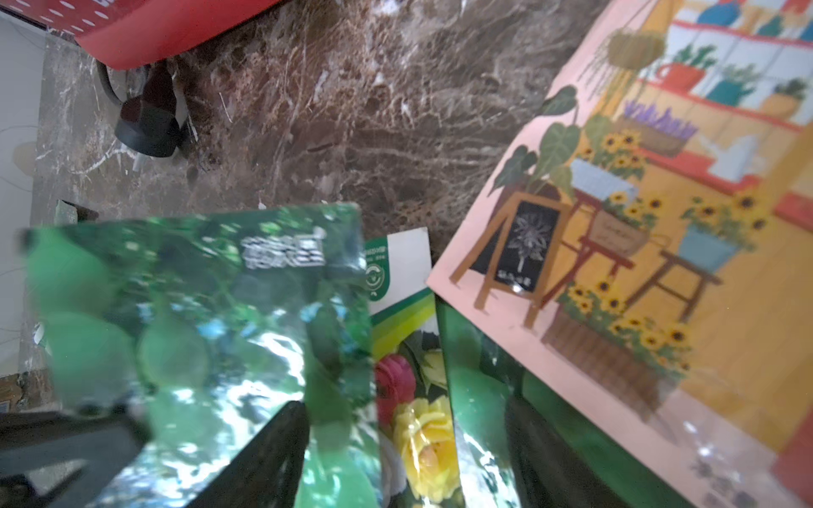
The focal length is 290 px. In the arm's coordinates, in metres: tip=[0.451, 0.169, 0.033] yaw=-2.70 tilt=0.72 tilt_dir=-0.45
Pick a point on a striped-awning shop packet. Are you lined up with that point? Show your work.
Striped-awning shop packet: pixel (638, 221)
Going straight down, the gripper lands at: (426, 396)
Error right in the picture: about 0.065 m
Error up in the picture: about 0.056 m
Picture right, in the arm's axes = (cos(yaw), sin(yaw)) = (cos(-2.70), sin(-2.70)) = (-0.904, -0.427)
Picture up, in the arm's axes = (-sin(yaw), cos(yaw)) = (0.427, -0.904)
Move = error right * picture right + error up * picture up = 0.065 * (-0.904, -0.427) + 0.056 * (0.427, -0.904) = (-0.035, -0.078) m
Goal = tip + move = (0.451, 0.169) + (-0.035, -0.078) = (0.416, 0.091) m
Distance to move = sqrt((-0.035)^2 + (-0.078)^2) = 0.085 m
Lined up (within 0.02 m)? 0.085 >= 0.02, so no
